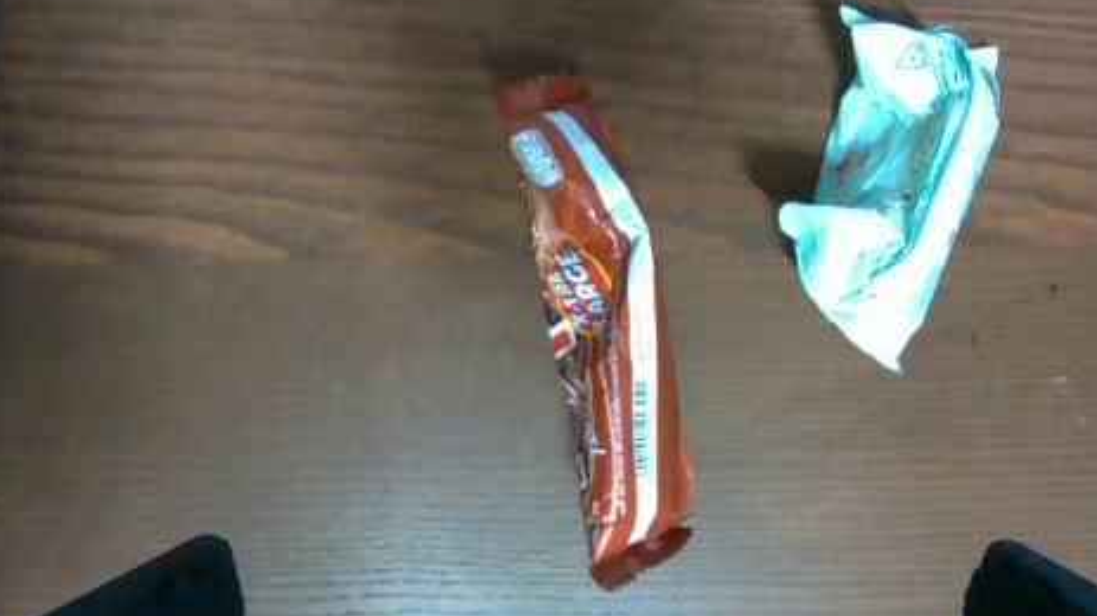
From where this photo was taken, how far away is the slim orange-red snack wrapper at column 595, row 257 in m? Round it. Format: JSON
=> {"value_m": 0.26}
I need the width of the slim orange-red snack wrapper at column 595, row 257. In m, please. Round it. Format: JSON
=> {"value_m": 0.04}
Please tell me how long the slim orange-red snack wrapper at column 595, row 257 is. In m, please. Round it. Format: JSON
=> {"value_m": 0.17}
